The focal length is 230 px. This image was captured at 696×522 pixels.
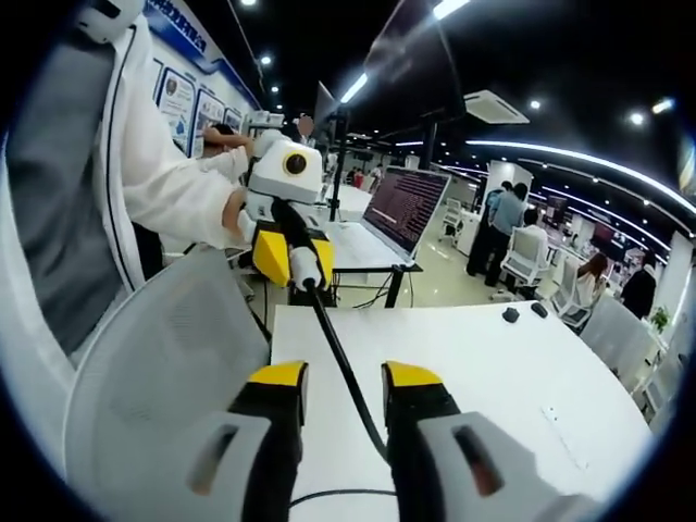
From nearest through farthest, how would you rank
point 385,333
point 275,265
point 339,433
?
point 275,265
point 339,433
point 385,333

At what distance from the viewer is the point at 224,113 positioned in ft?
7.764

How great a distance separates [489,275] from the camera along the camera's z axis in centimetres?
285.1

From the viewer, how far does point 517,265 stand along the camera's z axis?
6.940 ft

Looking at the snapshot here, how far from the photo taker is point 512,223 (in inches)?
92.92

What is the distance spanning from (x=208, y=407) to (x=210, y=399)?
0.040ft

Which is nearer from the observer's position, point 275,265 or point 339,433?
point 275,265

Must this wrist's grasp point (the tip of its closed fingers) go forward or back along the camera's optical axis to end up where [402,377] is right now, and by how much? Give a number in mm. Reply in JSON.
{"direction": "back", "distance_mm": 36}

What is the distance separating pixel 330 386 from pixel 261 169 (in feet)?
1.199

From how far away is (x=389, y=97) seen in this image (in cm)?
58.0

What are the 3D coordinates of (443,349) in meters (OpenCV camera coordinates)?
(0.237, 0.219, 0.510)

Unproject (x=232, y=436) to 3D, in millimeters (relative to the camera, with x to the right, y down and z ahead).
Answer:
(-35, 53, 48)

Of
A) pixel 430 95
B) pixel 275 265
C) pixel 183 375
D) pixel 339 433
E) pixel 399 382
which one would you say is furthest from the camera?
pixel 430 95

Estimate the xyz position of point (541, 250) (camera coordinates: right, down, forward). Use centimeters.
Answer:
(206.2, -12.3, 181.1)

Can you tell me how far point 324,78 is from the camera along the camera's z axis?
115.44 inches

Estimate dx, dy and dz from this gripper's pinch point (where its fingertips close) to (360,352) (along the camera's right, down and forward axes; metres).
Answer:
(0.022, 0.134, 0.343)

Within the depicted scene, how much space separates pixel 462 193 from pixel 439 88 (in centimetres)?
583.6

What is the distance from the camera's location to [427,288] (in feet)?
8.351

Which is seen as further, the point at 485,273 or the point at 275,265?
the point at 485,273

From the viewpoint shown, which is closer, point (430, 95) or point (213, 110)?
point (430, 95)

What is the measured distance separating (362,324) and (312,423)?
299mm

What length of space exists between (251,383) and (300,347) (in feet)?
1.304

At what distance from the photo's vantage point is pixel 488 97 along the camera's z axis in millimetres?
1925

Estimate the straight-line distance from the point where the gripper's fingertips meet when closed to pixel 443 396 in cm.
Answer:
6.4

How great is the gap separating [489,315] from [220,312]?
0.800m

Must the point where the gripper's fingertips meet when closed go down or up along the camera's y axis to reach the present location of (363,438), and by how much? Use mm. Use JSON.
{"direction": "down", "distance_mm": 216}

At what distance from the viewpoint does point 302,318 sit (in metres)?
0.542
